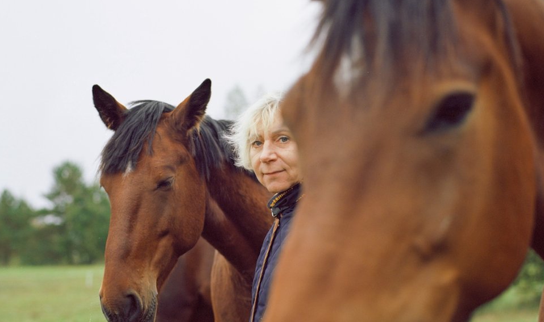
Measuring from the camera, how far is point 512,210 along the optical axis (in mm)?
1240

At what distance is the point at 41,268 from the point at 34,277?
12.5 m

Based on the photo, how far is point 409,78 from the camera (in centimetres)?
117

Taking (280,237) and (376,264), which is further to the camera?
(280,237)

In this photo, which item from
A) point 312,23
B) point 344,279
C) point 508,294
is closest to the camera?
point 344,279

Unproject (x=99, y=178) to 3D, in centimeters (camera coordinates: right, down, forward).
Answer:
(-128, 13, 397)

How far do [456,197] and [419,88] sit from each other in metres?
0.25

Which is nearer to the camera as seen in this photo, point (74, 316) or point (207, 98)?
point (207, 98)

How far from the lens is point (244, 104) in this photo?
1626 inches

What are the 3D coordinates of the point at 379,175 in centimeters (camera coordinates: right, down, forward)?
(23, 3, 113)

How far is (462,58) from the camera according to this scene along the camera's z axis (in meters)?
1.20

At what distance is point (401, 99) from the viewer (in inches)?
45.5

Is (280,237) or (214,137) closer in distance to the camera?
(280,237)

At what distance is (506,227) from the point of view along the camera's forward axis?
1.22 metres

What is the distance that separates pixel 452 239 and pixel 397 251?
0.13 metres

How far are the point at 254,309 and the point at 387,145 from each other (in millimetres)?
1771

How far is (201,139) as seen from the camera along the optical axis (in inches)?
165

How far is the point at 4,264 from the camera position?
50.1m

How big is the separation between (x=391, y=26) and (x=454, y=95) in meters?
0.21

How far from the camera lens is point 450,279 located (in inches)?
45.0

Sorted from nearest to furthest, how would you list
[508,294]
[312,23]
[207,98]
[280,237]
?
[312,23], [280,237], [207,98], [508,294]

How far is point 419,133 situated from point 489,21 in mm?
389

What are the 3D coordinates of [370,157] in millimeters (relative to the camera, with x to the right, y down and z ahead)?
(208, -7, 1135)
